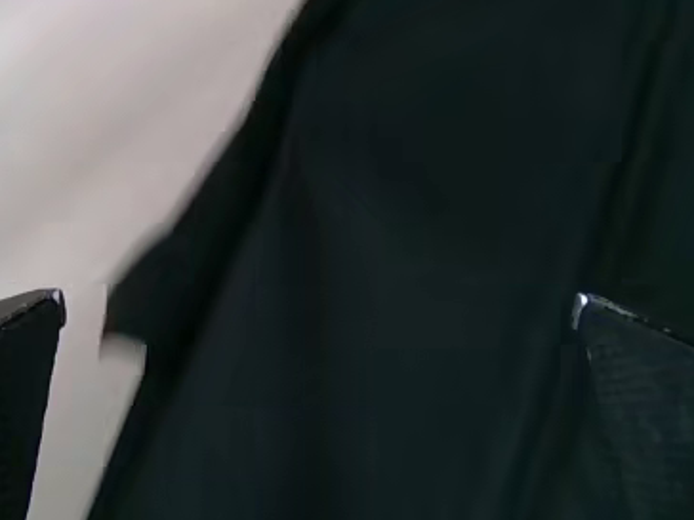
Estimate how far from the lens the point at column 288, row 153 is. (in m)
0.228

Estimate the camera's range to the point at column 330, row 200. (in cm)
21.4

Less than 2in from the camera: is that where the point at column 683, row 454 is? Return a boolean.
False

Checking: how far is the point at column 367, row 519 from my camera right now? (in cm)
16.0

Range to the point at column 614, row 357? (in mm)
96

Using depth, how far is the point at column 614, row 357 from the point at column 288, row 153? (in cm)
14.7

